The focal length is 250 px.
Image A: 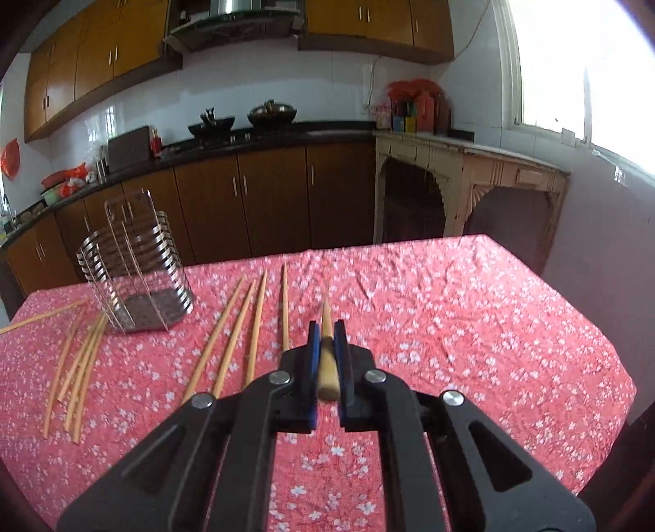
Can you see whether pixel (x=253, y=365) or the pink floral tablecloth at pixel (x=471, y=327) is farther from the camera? pink floral tablecloth at pixel (x=471, y=327)
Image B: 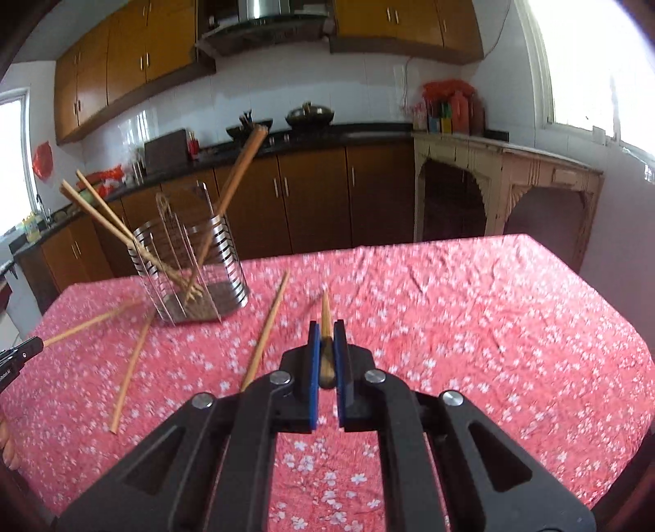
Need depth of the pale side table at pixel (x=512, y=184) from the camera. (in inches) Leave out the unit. 24.2
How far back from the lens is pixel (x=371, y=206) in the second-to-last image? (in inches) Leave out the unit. 60.8
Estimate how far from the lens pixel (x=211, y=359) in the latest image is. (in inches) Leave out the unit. 10.0
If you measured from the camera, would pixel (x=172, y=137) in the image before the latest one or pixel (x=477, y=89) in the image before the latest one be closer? pixel (x=477, y=89) in the image before the latest one
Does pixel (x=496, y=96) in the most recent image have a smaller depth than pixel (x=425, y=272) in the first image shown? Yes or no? No
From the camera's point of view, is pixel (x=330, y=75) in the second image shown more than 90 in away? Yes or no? No
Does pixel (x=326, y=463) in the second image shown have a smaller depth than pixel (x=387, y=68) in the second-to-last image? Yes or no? Yes
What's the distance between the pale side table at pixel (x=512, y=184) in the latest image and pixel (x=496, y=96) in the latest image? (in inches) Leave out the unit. 50.9
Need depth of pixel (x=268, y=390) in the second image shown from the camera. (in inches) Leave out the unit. 2.8
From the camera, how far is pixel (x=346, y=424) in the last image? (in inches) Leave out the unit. 2.6
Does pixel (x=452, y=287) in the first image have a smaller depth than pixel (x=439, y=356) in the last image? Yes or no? No
